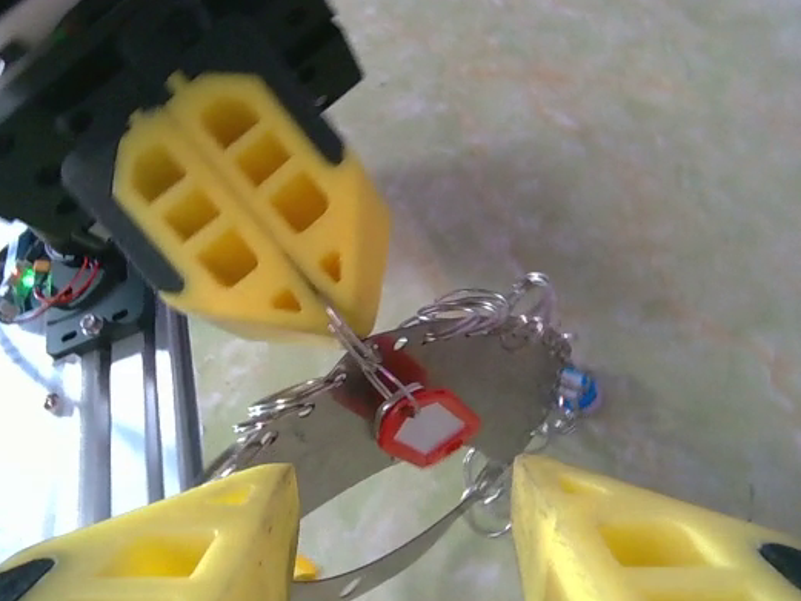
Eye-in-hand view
| the red tag at x=423, y=426 from gripper fingertips (cm) | 4.8 |
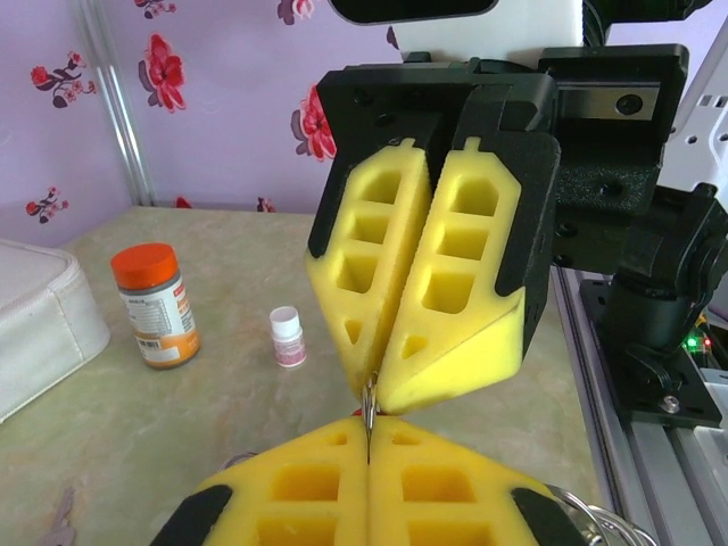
| the tiny white-capped vial from gripper fingertips (cm) | 31.4 |
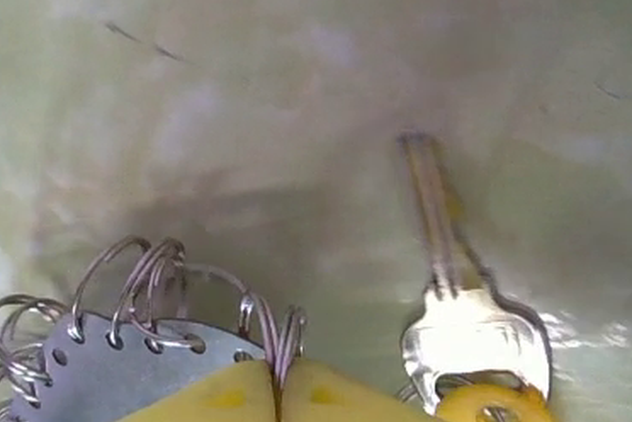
| the yellow-tagged key at x=473, y=332 from gripper fingertips (cm) | 4.2 |
